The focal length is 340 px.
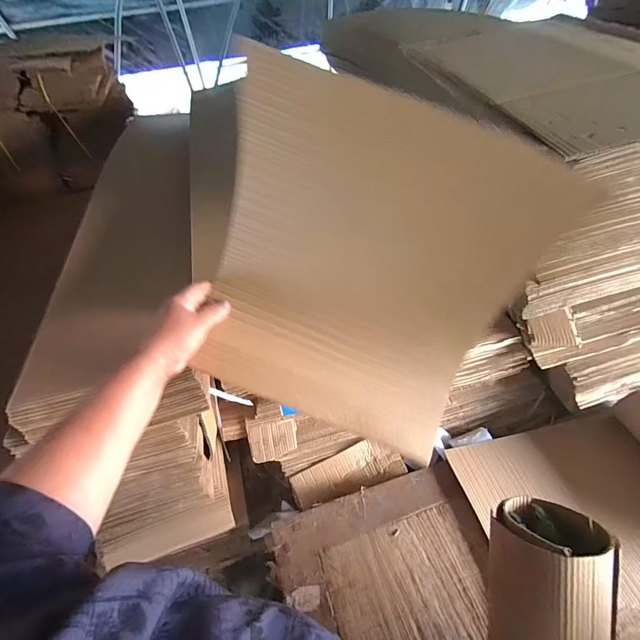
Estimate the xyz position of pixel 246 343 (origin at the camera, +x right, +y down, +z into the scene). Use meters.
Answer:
(-0.096, 0.031, 0.445)

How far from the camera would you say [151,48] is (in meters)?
2.11

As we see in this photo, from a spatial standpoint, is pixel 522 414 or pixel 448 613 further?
pixel 522 414

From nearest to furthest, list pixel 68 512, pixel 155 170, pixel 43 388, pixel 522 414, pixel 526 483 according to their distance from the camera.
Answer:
pixel 68 512, pixel 43 388, pixel 526 483, pixel 522 414, pixel 155 170

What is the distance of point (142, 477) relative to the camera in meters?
0.69

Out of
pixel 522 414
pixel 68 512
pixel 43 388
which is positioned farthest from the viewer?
pixel 522 414

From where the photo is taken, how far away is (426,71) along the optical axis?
69.2cm

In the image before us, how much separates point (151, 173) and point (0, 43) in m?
1.78

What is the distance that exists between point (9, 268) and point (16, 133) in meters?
0.65

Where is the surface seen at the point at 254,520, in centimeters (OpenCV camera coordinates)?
(-17.7, 54.5, 92.3)

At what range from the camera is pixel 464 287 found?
40.7 cm

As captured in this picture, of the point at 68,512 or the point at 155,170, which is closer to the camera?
the point at 68,512

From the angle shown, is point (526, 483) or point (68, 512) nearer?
point (68, 512)

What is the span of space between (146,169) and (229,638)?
1183mm

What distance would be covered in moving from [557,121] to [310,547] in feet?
2.87

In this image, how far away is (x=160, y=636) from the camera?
201mm

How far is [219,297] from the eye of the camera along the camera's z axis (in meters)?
0.45

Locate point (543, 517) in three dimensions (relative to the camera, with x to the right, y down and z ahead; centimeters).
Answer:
(32.3, 28.5, 49.0)

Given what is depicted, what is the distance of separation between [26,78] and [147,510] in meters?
1.72

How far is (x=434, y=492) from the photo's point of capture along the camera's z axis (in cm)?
78.7

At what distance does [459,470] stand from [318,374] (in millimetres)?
571

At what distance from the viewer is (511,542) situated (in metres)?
0.44

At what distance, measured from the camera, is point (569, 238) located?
1.985 ft
